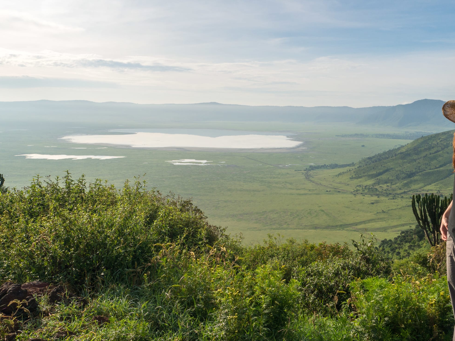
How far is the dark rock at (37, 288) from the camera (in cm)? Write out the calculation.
Edge pixels: (21, 287), (49, 285)
Physical size ≈ 26.6 cm
Apparent size = √((49 − 21)² + (287 − 285)²) = 28 px
Focal length ≈ 360 px
Depth = focal length × physical size / apparent size = 360 × 26.6 / 28 = 342.0 cm
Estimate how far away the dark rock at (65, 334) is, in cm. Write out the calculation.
Edge pixels: (54, 335), (75, 334)
Physical size ≈ 16.4 cm
Apparent size = √((75 − 54)² + (335 − 334)²) = 21 px
Depth = focal length × physical size / apparent size = 360 × 16.4 / 21 = 281.1 cm
